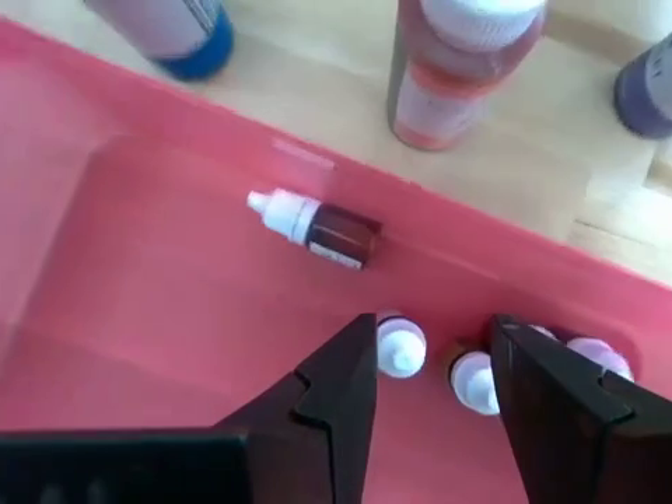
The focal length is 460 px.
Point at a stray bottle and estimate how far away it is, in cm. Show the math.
Position in the image: (321, 226)
Edges: (248, 200), (373, 248)
Span in the image = sqrt((373 - 248)**2 + (248 - 200)**2) = 134 px
Actual span ~ 4.9 cm
Distance = focal length * actual span / span in the image = 460 * 4.9 / 134 = 16.8 cm
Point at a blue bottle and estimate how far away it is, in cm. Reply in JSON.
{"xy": [178, 30], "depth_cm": 14.0}
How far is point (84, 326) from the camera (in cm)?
17.0
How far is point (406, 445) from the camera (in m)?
0.18
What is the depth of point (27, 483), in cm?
3.6
